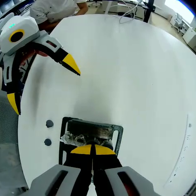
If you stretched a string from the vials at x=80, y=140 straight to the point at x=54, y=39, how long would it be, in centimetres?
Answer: Approximately 19.9 cm.
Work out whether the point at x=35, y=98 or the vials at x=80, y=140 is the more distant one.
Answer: The point at x=35, y=98.
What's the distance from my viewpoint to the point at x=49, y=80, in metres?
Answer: Approximately 0.213 m.
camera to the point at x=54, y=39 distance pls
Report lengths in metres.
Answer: Approximately 0.127 m.
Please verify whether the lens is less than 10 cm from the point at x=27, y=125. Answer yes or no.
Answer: No.
